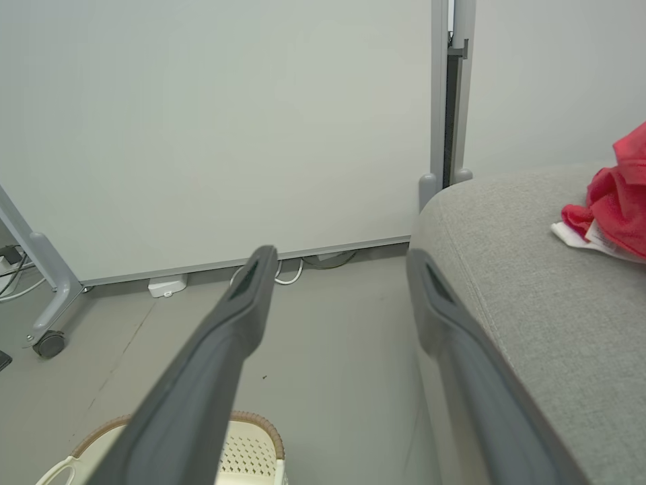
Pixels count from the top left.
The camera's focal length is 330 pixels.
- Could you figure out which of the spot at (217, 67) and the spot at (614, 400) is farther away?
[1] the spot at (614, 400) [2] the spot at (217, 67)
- 2
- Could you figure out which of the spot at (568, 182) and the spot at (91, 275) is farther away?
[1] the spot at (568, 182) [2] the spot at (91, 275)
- 2
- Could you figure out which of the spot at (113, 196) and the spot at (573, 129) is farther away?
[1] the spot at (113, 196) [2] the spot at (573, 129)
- 1
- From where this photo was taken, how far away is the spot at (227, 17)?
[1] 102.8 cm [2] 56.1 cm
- 2
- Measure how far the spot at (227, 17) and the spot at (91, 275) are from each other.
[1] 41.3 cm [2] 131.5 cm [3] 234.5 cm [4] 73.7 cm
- 4
